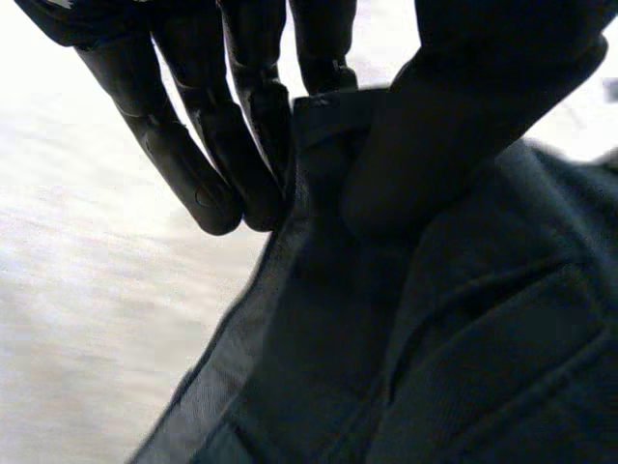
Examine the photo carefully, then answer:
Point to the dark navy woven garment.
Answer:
(435, 367)

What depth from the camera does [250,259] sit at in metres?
0.653
